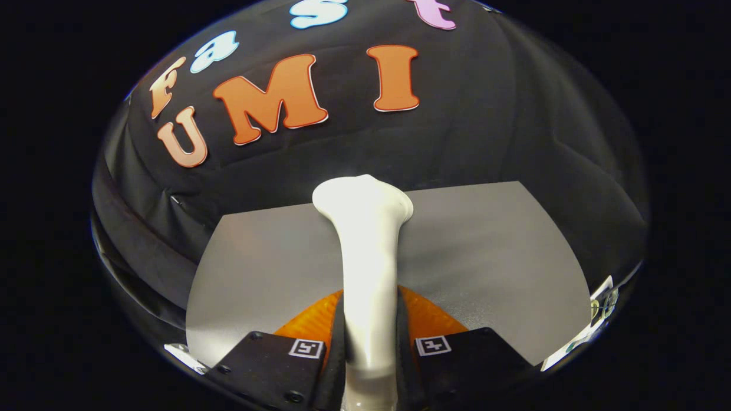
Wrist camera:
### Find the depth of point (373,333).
9.0 cm.

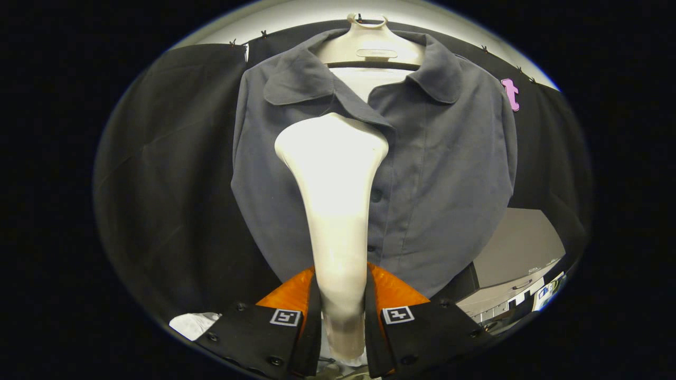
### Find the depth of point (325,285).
10.1 cm.

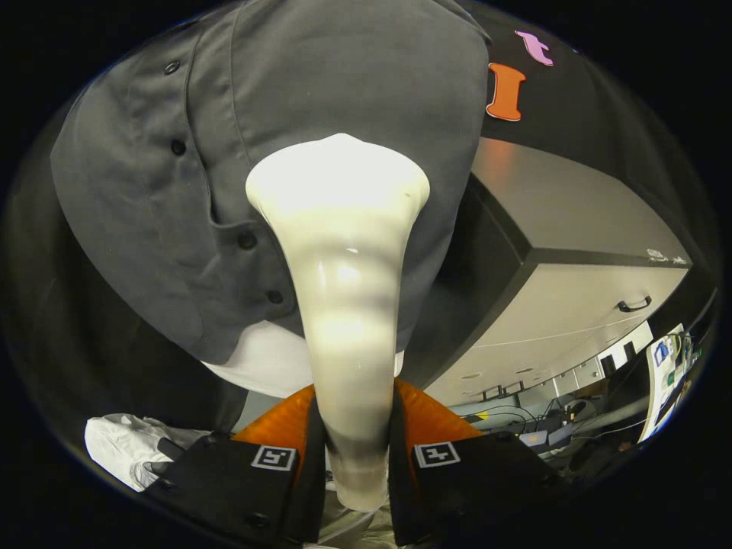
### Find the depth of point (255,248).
18.9 cm.

